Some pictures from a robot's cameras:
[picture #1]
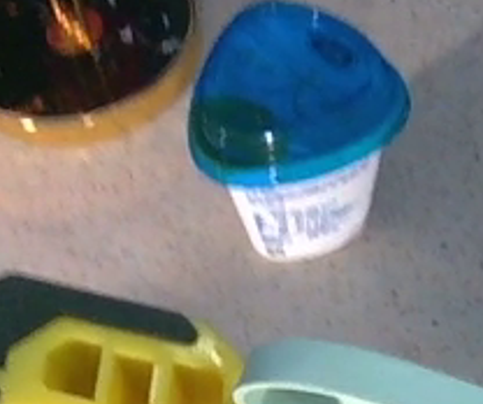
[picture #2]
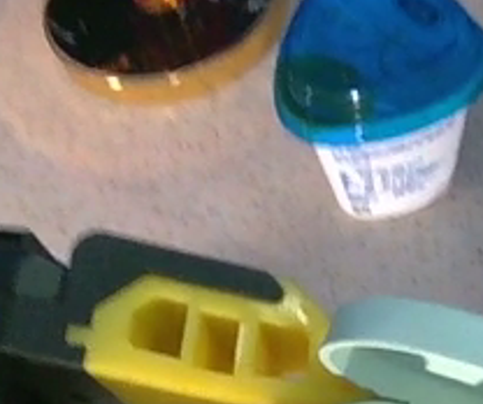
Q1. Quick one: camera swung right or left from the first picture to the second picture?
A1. left

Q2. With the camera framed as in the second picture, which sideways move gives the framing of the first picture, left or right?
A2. right

